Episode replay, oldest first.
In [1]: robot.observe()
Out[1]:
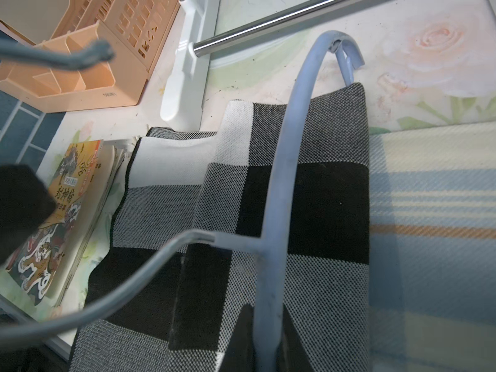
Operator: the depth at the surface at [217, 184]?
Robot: ~230 millimetres
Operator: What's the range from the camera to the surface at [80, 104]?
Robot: ~438 millimetres
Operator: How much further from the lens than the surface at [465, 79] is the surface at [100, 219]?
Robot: ~135 millimetres
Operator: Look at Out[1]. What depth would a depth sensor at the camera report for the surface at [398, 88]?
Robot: ~215 millimetres
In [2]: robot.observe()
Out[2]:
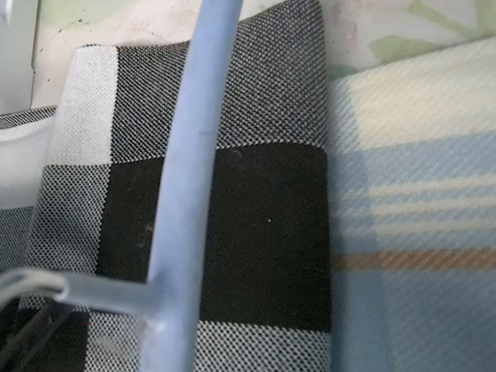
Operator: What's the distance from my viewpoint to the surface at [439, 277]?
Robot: ~176 millimetres
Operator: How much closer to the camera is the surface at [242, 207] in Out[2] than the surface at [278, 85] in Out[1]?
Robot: 89 millimetres
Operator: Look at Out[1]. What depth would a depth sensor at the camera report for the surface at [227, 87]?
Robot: ~318 millimetres
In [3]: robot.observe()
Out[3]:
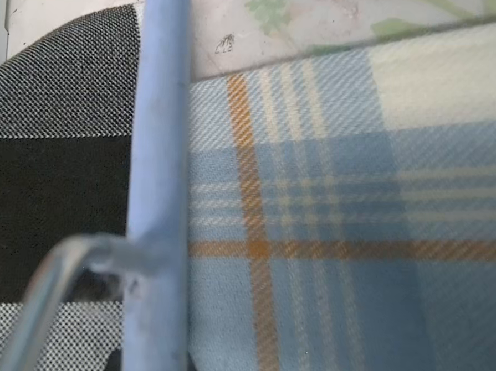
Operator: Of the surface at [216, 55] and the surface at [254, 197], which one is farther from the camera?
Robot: the surface at [216, 55]
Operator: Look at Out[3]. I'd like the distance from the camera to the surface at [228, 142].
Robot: ~173 millimetres
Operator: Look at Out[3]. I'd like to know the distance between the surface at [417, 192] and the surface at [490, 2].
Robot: ~93 millimetres
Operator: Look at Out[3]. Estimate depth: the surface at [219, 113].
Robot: ~175 millimetres
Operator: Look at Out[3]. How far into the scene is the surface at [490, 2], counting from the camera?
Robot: ~201 millimetres
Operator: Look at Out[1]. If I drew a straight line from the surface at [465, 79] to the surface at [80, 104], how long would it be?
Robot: ~594 millimetres
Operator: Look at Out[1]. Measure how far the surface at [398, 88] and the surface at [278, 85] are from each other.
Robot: ~138 millimetres
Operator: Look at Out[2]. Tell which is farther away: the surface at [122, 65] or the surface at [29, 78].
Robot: the surface at [29, 78]
